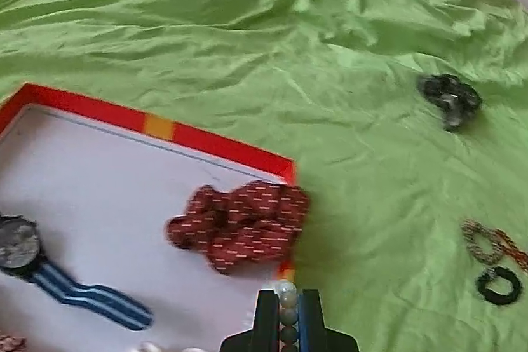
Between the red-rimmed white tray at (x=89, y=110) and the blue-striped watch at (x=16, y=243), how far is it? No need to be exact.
Around 6 in
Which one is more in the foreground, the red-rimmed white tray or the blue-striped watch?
The blue-striped watch
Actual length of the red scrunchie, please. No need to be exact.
Around 4 in
